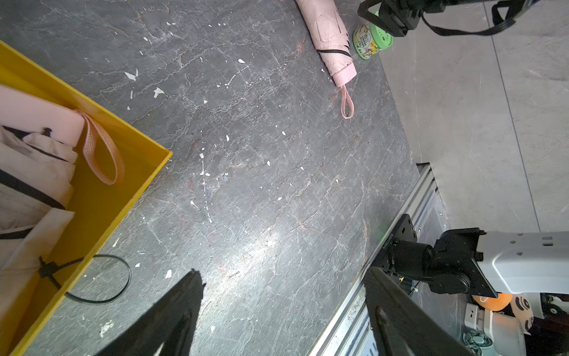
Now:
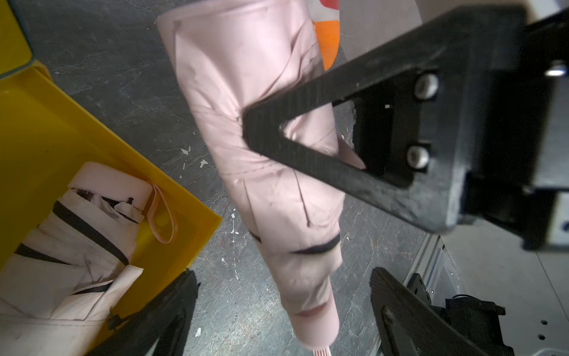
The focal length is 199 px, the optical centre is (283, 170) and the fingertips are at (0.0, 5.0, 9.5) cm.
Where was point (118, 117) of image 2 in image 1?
[23, 23]
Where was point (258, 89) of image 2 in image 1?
out of view
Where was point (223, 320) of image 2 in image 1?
[196, 261]
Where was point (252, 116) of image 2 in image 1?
out of view
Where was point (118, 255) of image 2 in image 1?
[40, 197]
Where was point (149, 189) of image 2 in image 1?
[79, 120]
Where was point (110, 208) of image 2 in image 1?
[16, 141]
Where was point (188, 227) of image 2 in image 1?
[141, 168]
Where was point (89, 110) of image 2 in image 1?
out of view
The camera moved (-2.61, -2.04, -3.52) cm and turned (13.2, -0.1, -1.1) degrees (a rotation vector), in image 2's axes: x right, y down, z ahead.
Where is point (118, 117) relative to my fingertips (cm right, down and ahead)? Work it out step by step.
Match in image 1: (23, 23)
Lens distortion: small
Corrected for the turn = (23, 23) rotated by (-13.2, 0.1, 1.1) degrees = (59, 81)
Shift in x = 59 - 118 = -59 px
Pixels from centre = 59 - 283 = -224 px
Depth = (focal length × move right - pixels from centre × move ahead) / shift = (199 × (-2.61) - (-224) × (-3.52)) / (-59) = (-519.39 - 788.48) / (-59) = -1307.87 / (-59) = 22.2 cm
Right of the camera ≈ -18.5 cm
Down from the camera ≈ -5.5 cm
Offset = (right, down, depth) - fingertips = (-18.5, -5.5, 22.2) - (0.0, 5.0, 9.5) = (-18.5, -10.5, 12.7) cm
Would the fingertips close on that exact spot? no
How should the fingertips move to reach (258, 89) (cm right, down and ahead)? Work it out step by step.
Match in image 1: out of view, so can't triangulate
Estimated depth ≈ 7.5 cm
Right of the camera ≈ -1.0 cm
Down from the camera ≈ -2.9 cm
Offset = (right, down, depth) - fingertips = (-1.0, -2.9, 7.5) - (0.0, 5.0, 9.5) = (-1.0, -7.9, -2.0) cm
Would the fingertips close on that exact spot? no
